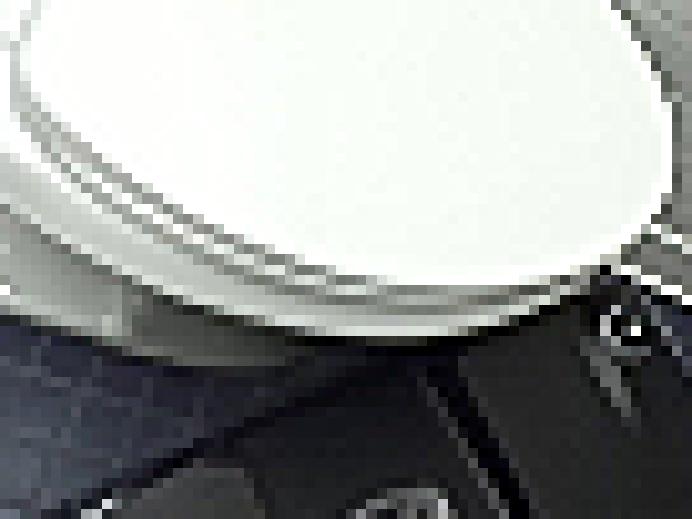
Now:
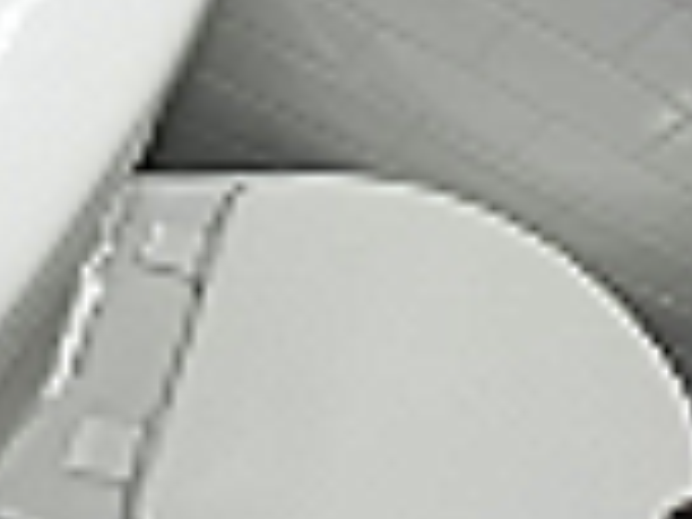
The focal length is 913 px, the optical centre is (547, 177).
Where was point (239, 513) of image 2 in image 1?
[146, 77]
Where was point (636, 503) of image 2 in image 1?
[597, 158]
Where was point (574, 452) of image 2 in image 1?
[531, 98]
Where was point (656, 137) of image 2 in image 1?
out of view
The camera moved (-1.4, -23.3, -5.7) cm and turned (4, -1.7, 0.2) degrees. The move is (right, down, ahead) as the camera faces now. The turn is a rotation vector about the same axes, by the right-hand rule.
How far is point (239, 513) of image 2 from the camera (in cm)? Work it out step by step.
Match in image 1: (146, 77)
Lens distortion: small
Without the rotation = (146, 77) rotated by (-4, 1.7, -0.2) degrees = (180, 143)
Shift in y = 143 - 513 = -370 px
Pixels from centre = 143 - 177 = -34 px
Depth = (focal length * move down - pixels from centre * move ahead) / shift = (913 * (-23.3) - (-34) * (-5.7)) / (-370) = (-21272.9 - 193.8) / (-370) = -21466.7 / (-370) = 58.0 cm
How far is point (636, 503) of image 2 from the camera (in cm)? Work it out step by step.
Match in image 1: (597, 158)
Lens distortion: small
Without the rotation = (597, 158) rotated by (-4, 1.7, -0.2) degrees = (624, 222)
Shift in y = 222 - 503 = -281 px
Pixels from centre = 222 - 177 = 45 px
Depth = (focal length * move down - pixels from centre * move ahead) / shift = (913 * (-23.3) - 45 * (-5.7)) / (-281) = (-21272.9 - (-256.5)) / (-281) = -21016.4 / (-281) = 74.8 cm
